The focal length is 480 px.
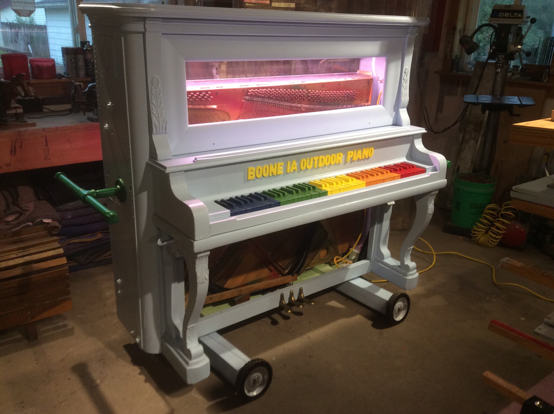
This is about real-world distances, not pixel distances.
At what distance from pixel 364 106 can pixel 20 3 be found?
2.75 metres

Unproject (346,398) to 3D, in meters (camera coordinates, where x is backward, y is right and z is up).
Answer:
(-2.13, 0.31, -0.85)

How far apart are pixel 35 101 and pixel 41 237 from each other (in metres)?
1.04

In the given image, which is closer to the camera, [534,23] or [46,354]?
[46,354]

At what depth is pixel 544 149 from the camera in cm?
373

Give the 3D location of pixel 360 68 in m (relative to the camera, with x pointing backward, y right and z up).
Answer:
(-2.47, 0.43, 0.72)

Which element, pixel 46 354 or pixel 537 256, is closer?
pixel 46 354

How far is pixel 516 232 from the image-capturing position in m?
3.57

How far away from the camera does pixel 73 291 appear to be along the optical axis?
9.71 feet

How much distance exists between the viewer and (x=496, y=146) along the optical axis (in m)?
4.00

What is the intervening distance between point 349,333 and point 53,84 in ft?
8.85

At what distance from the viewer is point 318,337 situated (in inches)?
100

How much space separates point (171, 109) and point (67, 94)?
2.16 meters

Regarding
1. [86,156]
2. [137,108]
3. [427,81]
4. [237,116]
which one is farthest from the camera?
[427,81]

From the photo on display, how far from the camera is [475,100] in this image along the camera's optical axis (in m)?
3.41

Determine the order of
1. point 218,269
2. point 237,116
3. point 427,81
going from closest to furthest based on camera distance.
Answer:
1. point 237,116
2. point 218,269
3. point 427,81

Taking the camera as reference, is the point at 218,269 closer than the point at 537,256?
Yes

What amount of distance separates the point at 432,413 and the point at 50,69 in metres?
3.27

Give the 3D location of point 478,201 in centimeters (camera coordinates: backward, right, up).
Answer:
(-375, 158, 4)

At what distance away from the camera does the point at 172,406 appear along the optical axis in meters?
2.07

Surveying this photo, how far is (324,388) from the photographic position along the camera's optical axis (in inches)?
86.1

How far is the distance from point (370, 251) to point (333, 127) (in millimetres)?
1000

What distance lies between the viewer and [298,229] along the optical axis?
271 centimetres
